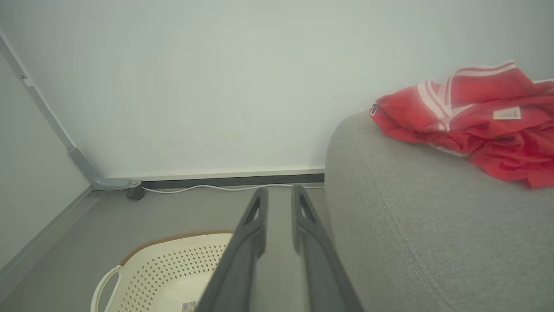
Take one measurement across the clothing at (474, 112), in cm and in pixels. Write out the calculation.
True size ≈ 12.3 cm
Edge pixels: (459, 154), (493, 66)
Size in pixels = √((493 - 459)² + (154 - 66)²) = 94 px
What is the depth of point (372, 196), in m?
0.31
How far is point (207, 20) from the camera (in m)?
0.56
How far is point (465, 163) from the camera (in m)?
0.28
